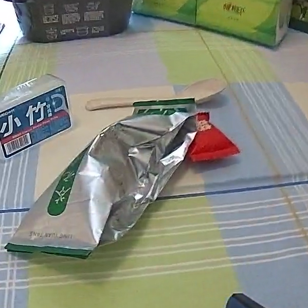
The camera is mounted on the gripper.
1. To grasp the crumpled silver foil bag at [110, 180], what opening width is needed?
6.5 cm
2. Work out how far the crumpled silver foil bag at [110, 180] is from the camera's viewpoint.
27.7 cm
